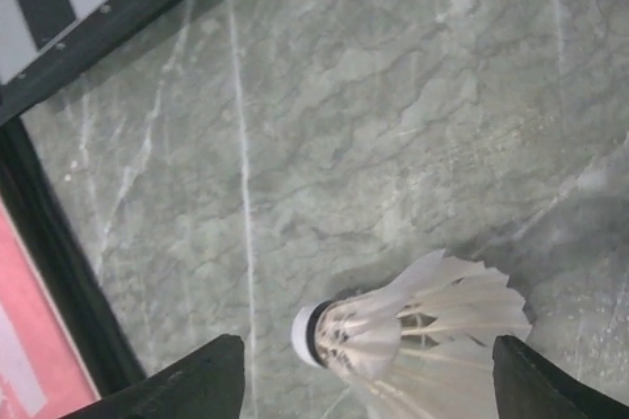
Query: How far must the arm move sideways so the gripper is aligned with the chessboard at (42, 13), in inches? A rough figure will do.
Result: It's 5 inches to the left.
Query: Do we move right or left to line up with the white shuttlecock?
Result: That's right.
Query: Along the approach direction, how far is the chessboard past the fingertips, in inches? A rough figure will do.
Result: The chessboard is 6 inches ahead.
